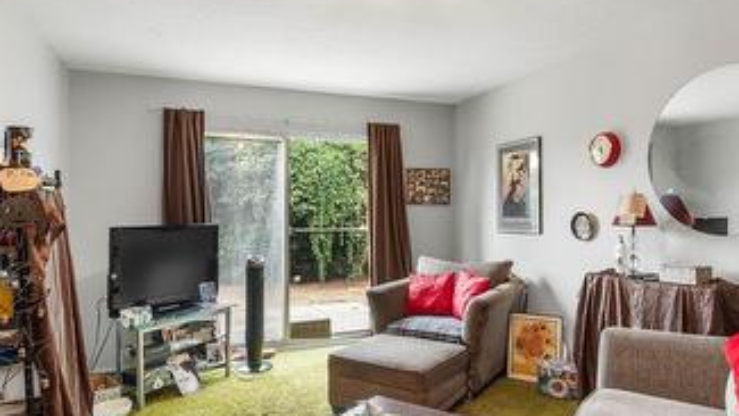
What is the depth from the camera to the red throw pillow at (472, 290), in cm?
340.4
